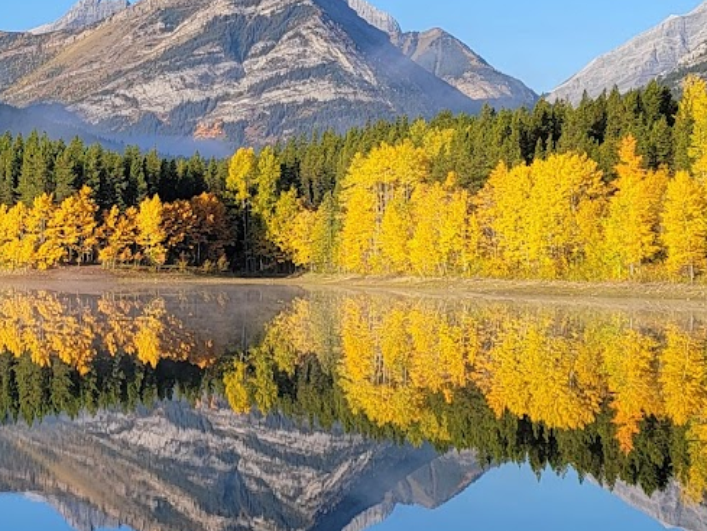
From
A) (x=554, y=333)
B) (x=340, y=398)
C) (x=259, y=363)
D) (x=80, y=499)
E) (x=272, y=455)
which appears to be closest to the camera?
(x=80, y=499)

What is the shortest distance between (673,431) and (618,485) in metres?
5.64

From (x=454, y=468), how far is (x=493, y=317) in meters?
48.8

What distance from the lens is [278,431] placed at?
30331 millimetres

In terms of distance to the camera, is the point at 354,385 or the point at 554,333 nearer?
the point at 354,385

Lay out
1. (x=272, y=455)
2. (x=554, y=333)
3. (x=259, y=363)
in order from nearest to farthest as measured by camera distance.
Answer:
(x=272, y=455) < (x=259, y=363) < (x=554, y=333)

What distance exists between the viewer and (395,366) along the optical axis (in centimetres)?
4486

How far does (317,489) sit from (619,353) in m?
27.8

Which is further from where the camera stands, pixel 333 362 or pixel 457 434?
pixel 333 362

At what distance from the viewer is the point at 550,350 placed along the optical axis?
164ft

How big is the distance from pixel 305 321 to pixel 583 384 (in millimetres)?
35207

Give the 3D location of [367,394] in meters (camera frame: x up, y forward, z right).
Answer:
(-4.03, 36.93, 0.42)

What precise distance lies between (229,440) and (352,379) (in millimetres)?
12067

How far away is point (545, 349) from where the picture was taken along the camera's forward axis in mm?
50742

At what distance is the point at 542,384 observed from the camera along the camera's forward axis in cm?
3815

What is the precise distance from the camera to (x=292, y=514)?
21.4 metres

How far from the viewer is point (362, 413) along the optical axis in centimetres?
3301

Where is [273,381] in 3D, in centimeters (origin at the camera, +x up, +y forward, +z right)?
(-401, 4050, -277)

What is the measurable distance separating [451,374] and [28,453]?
19.0m

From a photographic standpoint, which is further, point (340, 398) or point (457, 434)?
point (340, 398)

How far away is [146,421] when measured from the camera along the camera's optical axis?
3047cm

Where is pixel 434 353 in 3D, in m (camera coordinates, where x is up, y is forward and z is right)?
(-3.67, 49.49, 3.33)

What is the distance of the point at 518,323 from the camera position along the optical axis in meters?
68.4
